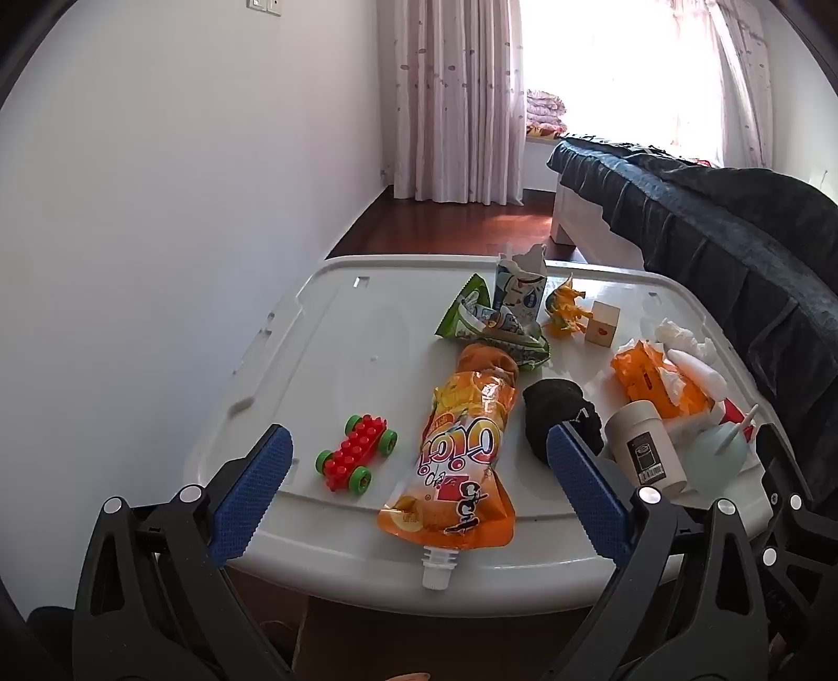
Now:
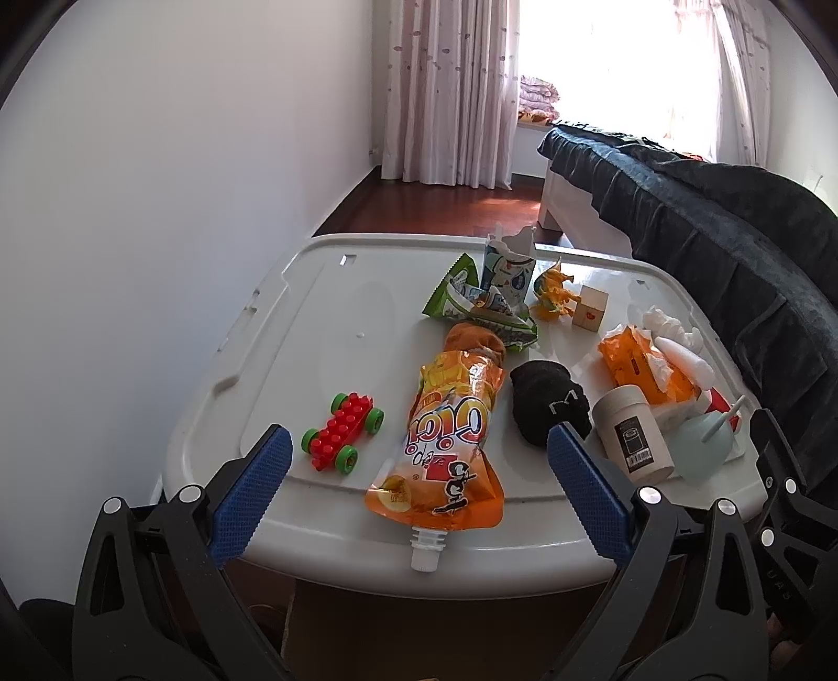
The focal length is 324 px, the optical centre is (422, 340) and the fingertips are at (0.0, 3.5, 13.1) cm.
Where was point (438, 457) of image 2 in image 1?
[450, 477]
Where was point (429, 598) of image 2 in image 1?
[440, 615]
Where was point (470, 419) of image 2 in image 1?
[481, 440]
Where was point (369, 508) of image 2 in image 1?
[381, 528]
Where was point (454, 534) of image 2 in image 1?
[465, 552]
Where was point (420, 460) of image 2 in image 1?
[432, 480]
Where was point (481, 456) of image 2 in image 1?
[492, 476]
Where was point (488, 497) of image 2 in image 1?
[500, 517]
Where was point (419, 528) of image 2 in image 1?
[430, 548]
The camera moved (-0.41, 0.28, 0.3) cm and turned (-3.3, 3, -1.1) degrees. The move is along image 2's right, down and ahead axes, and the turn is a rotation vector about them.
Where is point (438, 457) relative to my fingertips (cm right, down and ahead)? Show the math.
Same point in image 1: (450, 477)
Lens distortion: small
Corrected for the turn = (450, 477) rotated by (3.3, -3, 1.1) degrees = (430, 455)
Parallax in x = 430 − 438 = -8 px, too small to triangulate
Depth ≈ 18.5 cm
Right of the camera ≈ 1.0 cm
Down from the camera ≈ 7.0 cm
From the fingertips = (right, down, depth) − fingertips = (1.0, 7.0, 18.5) − (0.0, 3.5, 13.1) = (1.0, 3.5, 5.4) cm
Would closing now pinch that exact spot? no
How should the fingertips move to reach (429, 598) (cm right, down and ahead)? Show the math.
Same point in image 1: (440, 615)
Lens distortion: too large to triangulate
Depth ≈ 15.6 cm
Right of the camera ≈ 0.5 cm
Down from the camera ≈ 16.3 cm
From the fingertips = (right, down, depth) − fingertips = (0.5, 16.3, 15.6) − (0.0, 3.5, 13.1) = (0.5, 12.8, 2.5) cm
Would closing now pinch that exact spot? no
